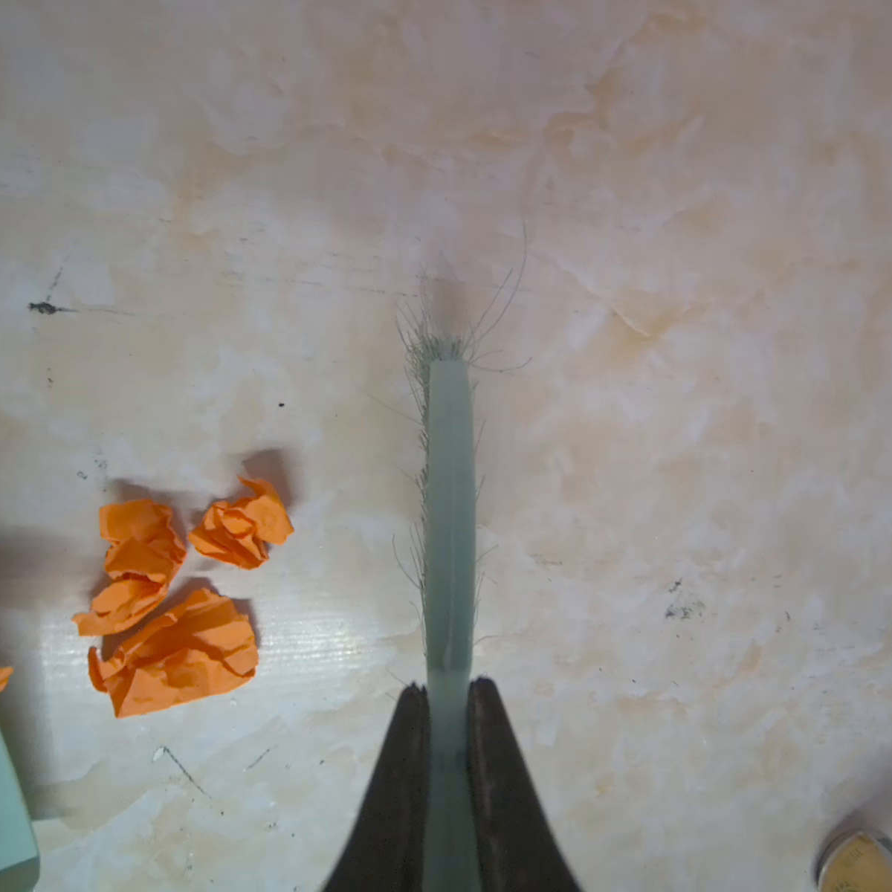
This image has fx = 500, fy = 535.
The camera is 215 mm above the table.
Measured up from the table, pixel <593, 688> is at 0 mm.
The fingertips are 135 mm off the table.
